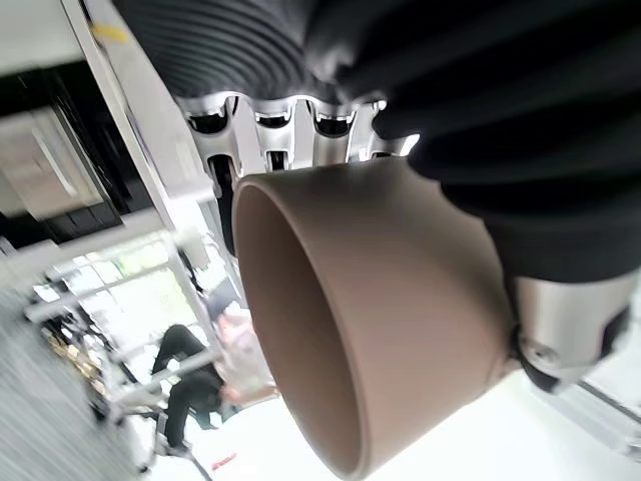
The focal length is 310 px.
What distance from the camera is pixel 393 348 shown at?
0.07 m

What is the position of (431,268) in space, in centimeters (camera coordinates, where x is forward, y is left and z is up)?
(7.9, -2.7, -0.2)

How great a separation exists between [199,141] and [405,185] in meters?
0.09

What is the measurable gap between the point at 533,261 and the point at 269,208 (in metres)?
0.09

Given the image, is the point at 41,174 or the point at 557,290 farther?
the point at 41,174

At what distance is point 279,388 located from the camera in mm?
145

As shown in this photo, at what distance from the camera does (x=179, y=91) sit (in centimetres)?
8.8

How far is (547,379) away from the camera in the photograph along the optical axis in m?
0.08

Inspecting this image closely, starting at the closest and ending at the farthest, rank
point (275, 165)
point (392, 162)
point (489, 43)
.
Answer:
point (489, 43)
point (392, 162)
point (275, 165)

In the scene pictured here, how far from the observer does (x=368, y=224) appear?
0.08 metres

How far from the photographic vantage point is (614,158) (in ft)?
0.14

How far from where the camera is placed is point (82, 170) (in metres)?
1.11

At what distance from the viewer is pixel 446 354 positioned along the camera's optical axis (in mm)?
76

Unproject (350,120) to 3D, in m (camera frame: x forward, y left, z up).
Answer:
(0.128, -0.010, 0.057)

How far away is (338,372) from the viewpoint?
144mm

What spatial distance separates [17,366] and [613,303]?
1.77m

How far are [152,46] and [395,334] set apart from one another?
0.09m

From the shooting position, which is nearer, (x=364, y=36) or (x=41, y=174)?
(x=364, y=36)

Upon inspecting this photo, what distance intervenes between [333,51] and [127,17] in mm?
46

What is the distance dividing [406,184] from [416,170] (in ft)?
0.08

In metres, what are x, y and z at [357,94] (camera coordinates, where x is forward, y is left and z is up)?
(0.061, -0.006, 0.032)

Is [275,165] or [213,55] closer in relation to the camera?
[213,55]

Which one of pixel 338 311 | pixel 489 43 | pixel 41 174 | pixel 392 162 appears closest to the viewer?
pixel 489 43
